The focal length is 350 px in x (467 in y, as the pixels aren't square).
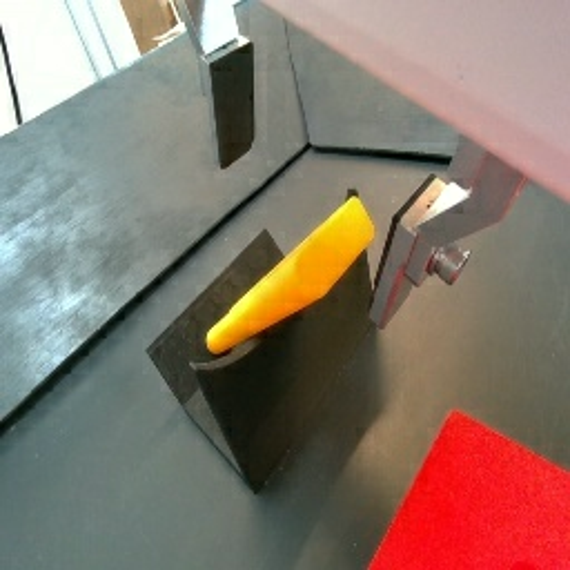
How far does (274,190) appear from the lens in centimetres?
43.3

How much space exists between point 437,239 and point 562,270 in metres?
0.177

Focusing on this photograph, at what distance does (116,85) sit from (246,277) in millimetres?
277

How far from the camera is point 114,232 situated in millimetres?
369

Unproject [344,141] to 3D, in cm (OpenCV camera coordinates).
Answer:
(8.1, -13.5, 42.9)

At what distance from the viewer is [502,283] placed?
0.226m

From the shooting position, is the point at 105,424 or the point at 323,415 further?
the point at 105,424

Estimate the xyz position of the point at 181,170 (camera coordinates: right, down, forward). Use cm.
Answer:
(-11.4, -10.3, 41.0)

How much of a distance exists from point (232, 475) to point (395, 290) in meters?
0.135

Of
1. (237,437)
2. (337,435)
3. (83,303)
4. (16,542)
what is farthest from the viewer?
(83,303)

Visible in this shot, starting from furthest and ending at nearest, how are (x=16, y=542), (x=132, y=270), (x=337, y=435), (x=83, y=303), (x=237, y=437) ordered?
(x=132, y=270), (x=83, y=303), (x=16, y=542), (x=337, y=435), (x=237, y=437)

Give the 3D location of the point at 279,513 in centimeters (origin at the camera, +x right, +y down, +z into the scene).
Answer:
(0.0, 8.8, 18.0)

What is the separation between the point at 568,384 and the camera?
0.173 metres

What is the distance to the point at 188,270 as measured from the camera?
0.376 meters

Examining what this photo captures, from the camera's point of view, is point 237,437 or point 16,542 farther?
point 16,542

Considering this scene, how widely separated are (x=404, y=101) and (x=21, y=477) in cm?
43.5

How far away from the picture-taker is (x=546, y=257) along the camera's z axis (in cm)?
22.8

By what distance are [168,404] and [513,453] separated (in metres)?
0.217

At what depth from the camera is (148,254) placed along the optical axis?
0.372 meters

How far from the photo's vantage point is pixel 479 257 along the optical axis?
24.7 centimetres

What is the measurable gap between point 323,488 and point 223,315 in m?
0.123

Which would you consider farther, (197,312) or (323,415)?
(197,312)

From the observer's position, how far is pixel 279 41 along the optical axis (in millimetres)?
510
